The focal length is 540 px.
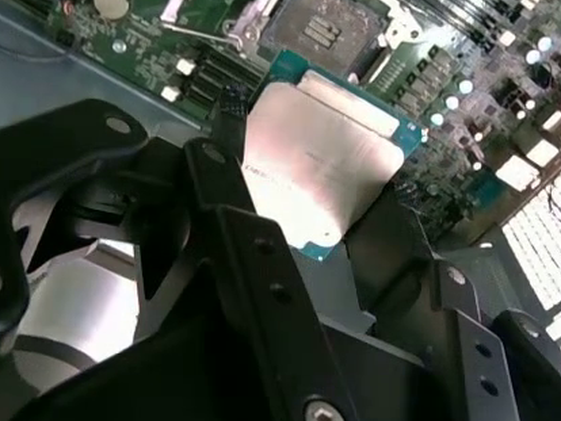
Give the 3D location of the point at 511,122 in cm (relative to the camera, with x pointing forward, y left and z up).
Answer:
(34.8, -14.9, 5.7)

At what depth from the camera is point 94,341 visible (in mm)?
384

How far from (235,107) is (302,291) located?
0.222 feet

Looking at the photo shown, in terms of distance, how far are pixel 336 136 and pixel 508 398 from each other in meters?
0.076

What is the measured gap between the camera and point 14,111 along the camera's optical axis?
0.249 metres

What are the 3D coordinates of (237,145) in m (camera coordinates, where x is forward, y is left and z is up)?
(0.122, 0.010, 0.015)

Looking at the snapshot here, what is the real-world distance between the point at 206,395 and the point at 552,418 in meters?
0.065

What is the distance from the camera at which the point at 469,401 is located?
79mm

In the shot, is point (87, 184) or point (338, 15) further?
point (338, 15)

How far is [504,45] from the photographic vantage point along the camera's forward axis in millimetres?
302

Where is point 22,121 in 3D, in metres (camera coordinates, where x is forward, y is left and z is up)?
(0.090, 0.044, 0.015)

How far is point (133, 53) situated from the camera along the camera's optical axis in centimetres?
32.7

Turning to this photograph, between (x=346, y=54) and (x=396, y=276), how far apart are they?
0.726 feet

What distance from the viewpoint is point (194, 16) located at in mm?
314

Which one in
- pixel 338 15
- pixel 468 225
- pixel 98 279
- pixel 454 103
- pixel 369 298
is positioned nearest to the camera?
pixel 369 298

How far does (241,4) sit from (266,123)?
19.8 cm

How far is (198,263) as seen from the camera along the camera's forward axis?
0.292 feet

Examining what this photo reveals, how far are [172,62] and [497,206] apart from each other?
0.760 feet

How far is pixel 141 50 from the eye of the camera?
1.069 ft

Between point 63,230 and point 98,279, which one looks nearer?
point 63,230

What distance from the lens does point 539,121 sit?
0.337 metres

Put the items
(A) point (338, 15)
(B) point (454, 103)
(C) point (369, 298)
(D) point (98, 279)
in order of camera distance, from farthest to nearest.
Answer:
1. (D) point (98, 279)
2. (B) point (454, 103)
3. (A) point (338, 15)
4. (C) point (369, 298)

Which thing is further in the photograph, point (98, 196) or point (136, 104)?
point (136, 104)
